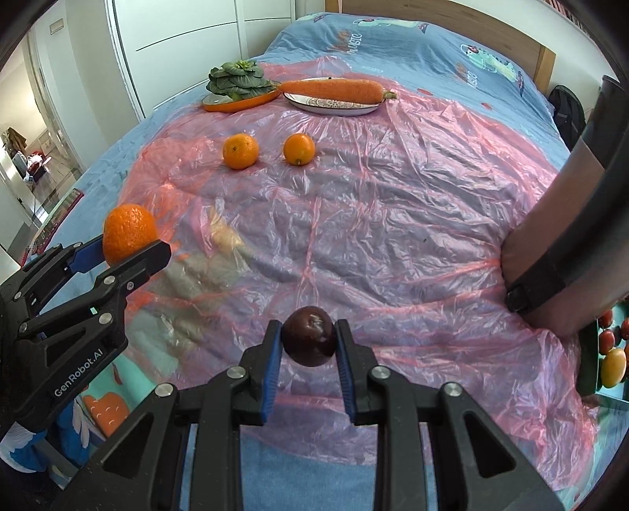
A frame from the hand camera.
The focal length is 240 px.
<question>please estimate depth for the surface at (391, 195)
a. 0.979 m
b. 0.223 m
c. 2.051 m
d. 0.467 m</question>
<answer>b</answer>
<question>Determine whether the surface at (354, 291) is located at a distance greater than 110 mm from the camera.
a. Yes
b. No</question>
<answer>a</answer>
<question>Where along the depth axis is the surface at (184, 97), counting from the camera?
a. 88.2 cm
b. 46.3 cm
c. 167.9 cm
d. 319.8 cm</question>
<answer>b</answer>
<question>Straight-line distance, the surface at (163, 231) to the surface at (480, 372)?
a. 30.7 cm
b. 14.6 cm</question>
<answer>a</answer>
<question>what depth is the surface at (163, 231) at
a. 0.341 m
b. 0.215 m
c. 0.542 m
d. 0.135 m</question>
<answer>b</answer>
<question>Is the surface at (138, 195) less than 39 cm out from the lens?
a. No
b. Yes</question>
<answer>b</answer>
